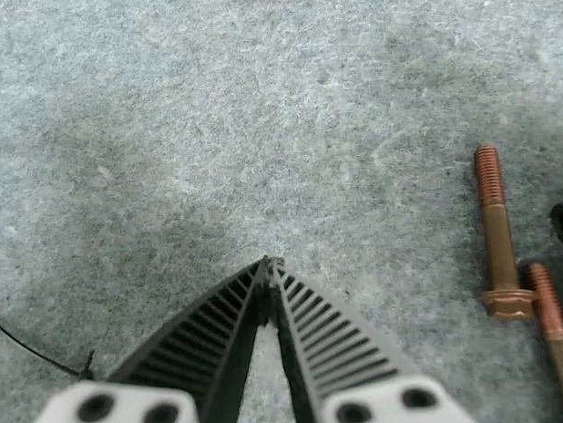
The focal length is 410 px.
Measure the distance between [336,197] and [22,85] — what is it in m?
0.184

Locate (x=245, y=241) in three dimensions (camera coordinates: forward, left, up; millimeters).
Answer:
(182, 16, -13)

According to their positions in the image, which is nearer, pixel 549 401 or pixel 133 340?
pixel 549 401

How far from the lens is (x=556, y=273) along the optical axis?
6.45 inches

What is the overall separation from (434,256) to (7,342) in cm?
18.8

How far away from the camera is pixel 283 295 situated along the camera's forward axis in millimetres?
110

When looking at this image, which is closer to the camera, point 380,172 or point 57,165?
point 380,172

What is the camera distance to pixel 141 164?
20.1 centimetres

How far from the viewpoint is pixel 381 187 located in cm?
18.3

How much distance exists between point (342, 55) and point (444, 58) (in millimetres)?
49

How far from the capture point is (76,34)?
9.21 inches

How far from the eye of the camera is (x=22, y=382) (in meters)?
0.174

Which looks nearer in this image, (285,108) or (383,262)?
(383,262)

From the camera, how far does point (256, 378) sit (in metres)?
0.164

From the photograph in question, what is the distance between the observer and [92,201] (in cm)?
19.8

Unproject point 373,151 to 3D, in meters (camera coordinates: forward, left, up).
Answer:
(0.189, -0.043, 0.027)

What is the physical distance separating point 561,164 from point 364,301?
0.104 m

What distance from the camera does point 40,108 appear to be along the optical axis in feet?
0.721

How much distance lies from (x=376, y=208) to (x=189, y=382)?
0.396 feet

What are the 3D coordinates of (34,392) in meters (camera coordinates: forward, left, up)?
(0.172, 0.104, -0.076)

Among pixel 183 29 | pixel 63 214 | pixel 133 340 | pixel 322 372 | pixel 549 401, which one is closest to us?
pixel 322 372

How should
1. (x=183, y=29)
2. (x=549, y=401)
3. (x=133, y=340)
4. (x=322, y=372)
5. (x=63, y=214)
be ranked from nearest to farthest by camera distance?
(x=322, y=372) < (x=549, y=401) < (x=133, y=340) < (x=63, y=214) < (x=183, y=29)
